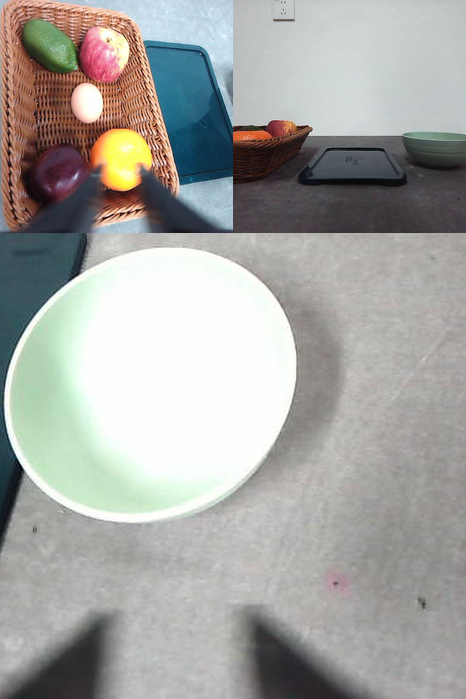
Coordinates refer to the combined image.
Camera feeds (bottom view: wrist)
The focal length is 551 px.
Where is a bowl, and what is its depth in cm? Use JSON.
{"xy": [153, 385], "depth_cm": 31.5}
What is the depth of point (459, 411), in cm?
27.1
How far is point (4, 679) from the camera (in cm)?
27.9
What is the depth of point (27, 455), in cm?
25.6
